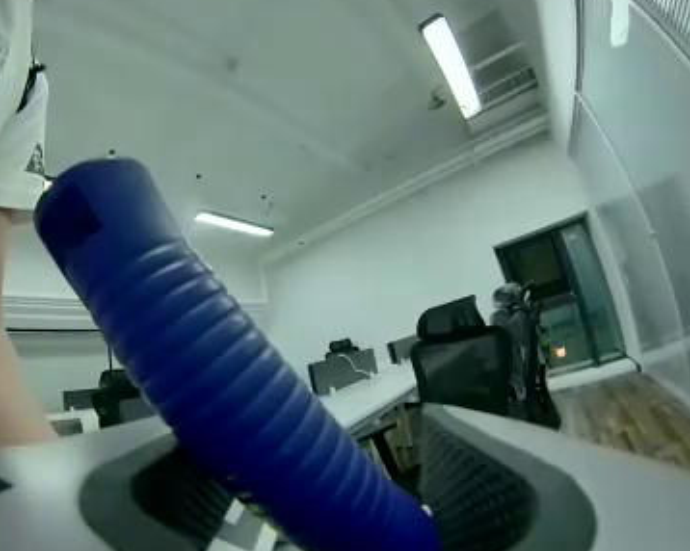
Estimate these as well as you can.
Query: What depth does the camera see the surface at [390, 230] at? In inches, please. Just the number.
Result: 164.9
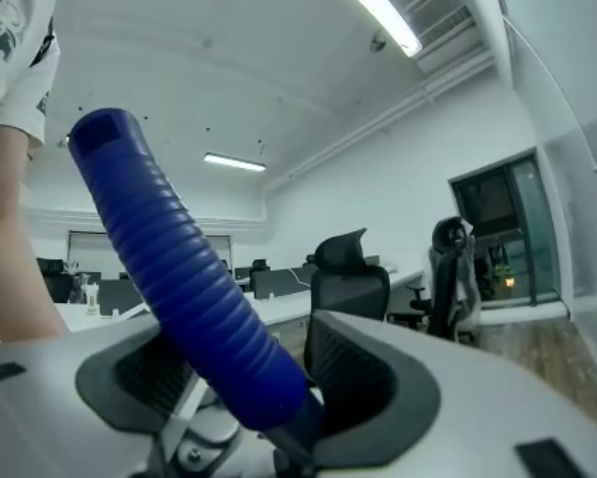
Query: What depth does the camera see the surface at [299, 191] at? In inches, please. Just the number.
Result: 180.0
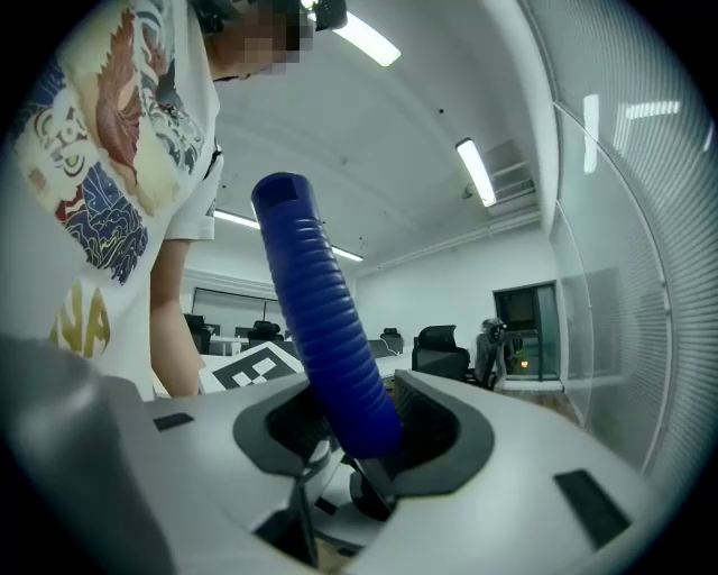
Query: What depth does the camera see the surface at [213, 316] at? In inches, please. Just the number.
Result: 136.5
